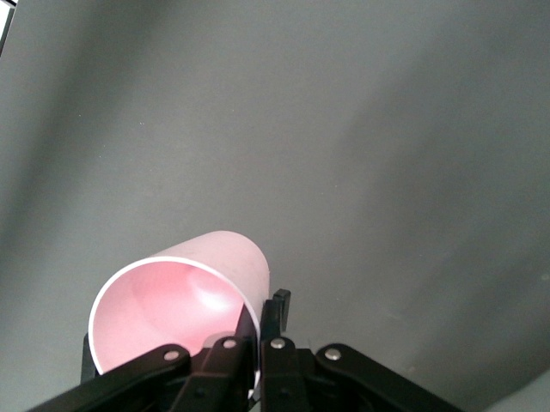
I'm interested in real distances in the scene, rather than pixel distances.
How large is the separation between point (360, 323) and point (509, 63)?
0.523 metres

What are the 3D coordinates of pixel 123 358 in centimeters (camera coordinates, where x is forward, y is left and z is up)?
(16.2, 7.6, -7.4)

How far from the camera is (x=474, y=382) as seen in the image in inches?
28.03

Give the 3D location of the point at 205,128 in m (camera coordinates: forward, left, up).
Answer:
(0.564, 0.121, 0.134)

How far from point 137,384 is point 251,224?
522mm

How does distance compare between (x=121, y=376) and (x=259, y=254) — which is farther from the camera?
(x=259, y=254)

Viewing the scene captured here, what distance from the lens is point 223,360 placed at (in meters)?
0.110

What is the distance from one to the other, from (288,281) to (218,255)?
515 mm

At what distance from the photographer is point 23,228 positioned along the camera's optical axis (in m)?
0.652

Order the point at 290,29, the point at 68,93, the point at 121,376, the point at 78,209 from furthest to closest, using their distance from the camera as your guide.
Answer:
the point at 78,209 > the point at 68,93 > the point at 290,29 > the point at 121,376

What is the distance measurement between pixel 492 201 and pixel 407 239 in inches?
6.19

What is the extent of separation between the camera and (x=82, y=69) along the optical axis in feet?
1.779

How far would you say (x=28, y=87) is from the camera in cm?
55.7

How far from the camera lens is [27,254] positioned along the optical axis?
2.207ft

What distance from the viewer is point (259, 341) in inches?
5.16

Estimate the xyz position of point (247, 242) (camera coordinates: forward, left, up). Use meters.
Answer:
(0.201, 0.018, -0.021)

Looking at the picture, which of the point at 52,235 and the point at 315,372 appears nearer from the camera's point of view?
the point at 315,372

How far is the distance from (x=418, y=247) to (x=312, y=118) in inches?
12.13

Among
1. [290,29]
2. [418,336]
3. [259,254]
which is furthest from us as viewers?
[418,336]

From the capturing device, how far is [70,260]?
26.39 inches

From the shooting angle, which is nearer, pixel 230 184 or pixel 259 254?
pixel 259 254

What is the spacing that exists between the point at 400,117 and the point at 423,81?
6.2 centimetres

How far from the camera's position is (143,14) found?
0.510 metres
